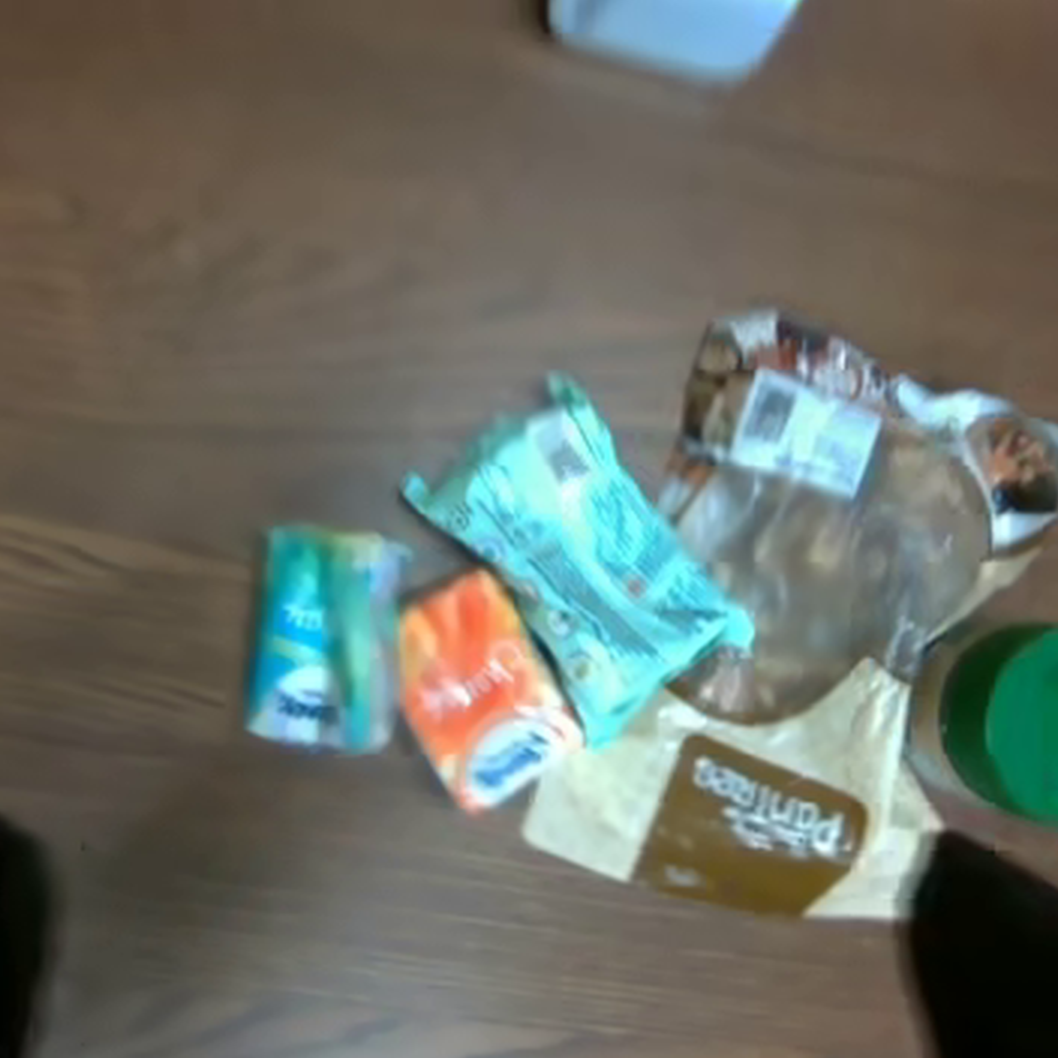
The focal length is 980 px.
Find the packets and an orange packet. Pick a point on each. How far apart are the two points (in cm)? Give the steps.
Packets: pixel (557, 557), depth ≈ 36.1 cm
Orange packet: pixel (482, 683), depth ≈ 35.1 cm
Gap across the image ≈ 5.3 cm
Depth gap = 36.1 - 35.1 = 1.0 cm
Straight-line distance = √(gap across the image² + depth gap²) = √(5.3² + 1.0²) = 5.4 cm
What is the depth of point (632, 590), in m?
0.36
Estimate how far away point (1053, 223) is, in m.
0.43
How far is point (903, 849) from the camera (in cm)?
35.3
